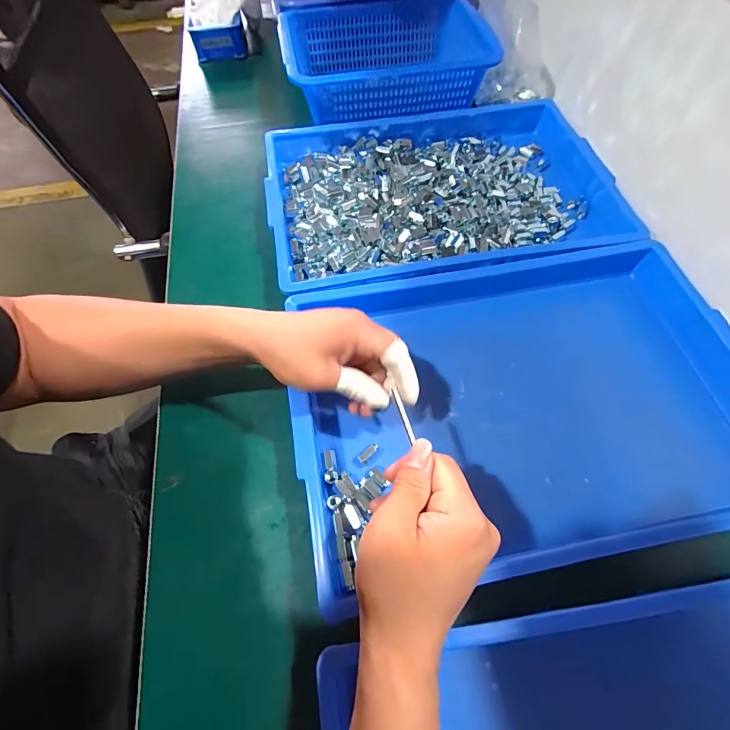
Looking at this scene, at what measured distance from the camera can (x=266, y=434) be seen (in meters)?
0.384

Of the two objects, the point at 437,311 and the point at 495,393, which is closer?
the point at 495,393

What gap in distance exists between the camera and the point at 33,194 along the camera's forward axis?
5.252ft

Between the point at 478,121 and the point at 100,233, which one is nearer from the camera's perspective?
the point at 478,121

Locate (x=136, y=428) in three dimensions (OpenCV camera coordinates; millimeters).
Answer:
(-277, 77, 469)

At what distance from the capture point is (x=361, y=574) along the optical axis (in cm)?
22.4

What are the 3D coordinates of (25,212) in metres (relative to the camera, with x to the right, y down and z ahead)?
(-1.426, -0.642, 1.631)

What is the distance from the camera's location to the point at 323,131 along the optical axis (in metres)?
0.549

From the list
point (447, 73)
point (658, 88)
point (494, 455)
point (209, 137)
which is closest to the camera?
point (494, 455)

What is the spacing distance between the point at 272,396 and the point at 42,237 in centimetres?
193.2

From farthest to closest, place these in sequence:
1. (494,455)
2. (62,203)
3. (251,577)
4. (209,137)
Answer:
(62,203) > (209,137) > (494,455) > (251,577)

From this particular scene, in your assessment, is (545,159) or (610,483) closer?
(610,483)

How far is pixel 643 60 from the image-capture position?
421mm

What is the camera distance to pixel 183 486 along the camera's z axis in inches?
14.14

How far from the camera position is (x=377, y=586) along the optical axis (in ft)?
0.713

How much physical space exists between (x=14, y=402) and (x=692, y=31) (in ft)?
2.297

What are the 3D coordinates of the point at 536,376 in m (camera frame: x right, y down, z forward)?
(0.182, 0.012, 0.410)

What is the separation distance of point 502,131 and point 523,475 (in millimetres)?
507

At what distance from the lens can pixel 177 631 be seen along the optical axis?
304 mm

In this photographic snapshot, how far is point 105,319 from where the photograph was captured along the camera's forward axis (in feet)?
1.081

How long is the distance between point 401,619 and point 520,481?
0.622 ft

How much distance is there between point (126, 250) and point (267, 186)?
335 millimetres

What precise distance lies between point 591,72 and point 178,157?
1.872ft
